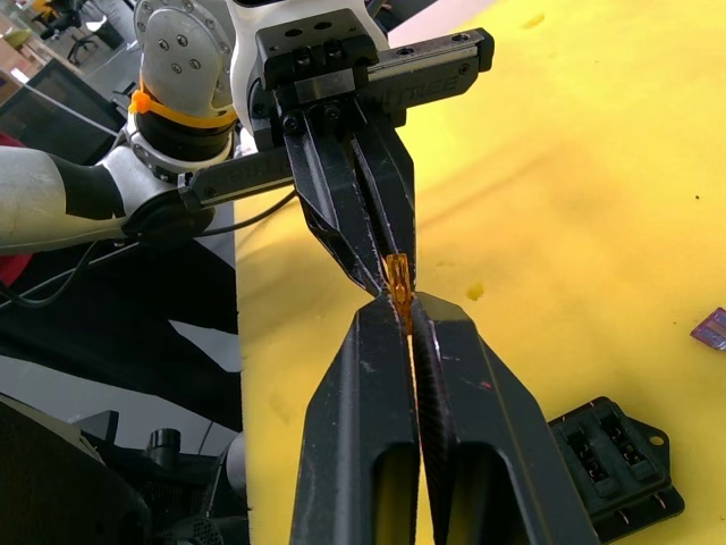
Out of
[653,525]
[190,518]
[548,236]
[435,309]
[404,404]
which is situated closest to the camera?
[404,404]

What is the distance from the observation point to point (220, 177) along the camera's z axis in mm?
165

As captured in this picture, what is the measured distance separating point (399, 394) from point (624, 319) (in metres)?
0.202

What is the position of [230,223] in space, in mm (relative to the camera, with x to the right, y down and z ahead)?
(-137, -50, 466)

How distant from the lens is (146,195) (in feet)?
0.985

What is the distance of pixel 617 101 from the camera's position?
304mm

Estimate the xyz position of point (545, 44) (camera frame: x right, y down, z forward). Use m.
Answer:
(0.160, -0.196, 0.379)

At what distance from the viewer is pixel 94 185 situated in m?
0.291

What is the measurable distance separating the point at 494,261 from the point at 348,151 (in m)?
0.166

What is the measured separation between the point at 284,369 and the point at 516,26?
1.236ft

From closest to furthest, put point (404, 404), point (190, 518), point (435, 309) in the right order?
1. point (404, 404)
2. point (435, 309)
3. point (190, 518)

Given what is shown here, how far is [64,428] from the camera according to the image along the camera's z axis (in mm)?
275

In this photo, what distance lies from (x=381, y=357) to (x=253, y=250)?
361 millimetres

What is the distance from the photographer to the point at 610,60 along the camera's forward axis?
0.330m

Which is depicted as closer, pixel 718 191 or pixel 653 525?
pixel 653 525

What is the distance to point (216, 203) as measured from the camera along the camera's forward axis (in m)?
0.171

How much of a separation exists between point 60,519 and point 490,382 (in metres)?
0.273

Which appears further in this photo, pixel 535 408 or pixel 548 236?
pixel 548 236

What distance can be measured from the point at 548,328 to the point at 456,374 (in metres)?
0.191

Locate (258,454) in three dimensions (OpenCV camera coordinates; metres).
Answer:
(-0.067, 0.120, 0.288)

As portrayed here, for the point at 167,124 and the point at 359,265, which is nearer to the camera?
the point at 359,265

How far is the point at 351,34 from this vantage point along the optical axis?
14.0 centimetres

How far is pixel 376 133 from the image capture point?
0.458 ft
